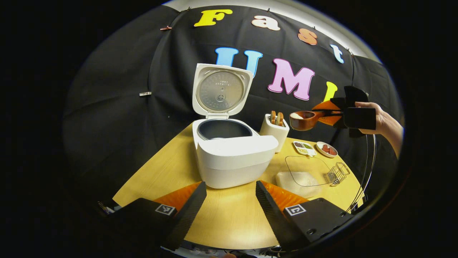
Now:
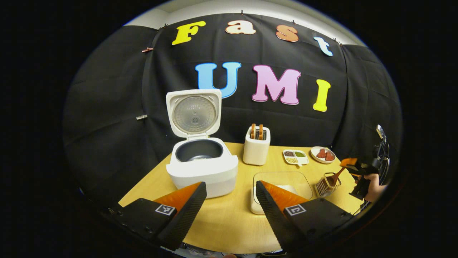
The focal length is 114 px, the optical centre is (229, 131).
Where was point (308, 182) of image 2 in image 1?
[319, 171]
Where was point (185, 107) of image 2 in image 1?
[214, 82]
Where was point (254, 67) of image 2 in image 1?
[275, 60]
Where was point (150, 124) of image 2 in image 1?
[153, 102]
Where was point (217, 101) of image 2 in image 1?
[248, 81]
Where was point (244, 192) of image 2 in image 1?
[269, 179]
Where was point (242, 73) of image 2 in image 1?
[262, 63]
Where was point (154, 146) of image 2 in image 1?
[153, 128]
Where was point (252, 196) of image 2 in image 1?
[279, 180]
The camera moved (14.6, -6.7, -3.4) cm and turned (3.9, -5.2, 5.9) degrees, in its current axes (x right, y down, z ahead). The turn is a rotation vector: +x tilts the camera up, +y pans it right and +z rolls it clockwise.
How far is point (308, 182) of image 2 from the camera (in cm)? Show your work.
In image 1: (319, 171)
Lens distortion: too large to triangulate
Depth by eye ~ 40.1 cm
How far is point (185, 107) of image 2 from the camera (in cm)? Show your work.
In image 1: (214, 82)
Lens distortion: too large to triangulate
Depth by eye ~ 45.8 cm
